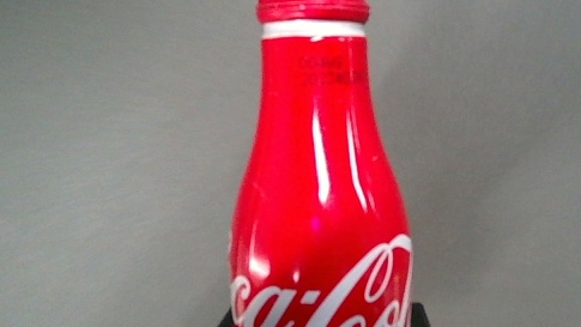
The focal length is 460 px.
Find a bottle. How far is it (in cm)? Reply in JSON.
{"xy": [319, 231], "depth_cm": 10.4}
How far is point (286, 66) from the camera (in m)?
0.106
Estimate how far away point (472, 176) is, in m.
0.263
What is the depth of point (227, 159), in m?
0.249
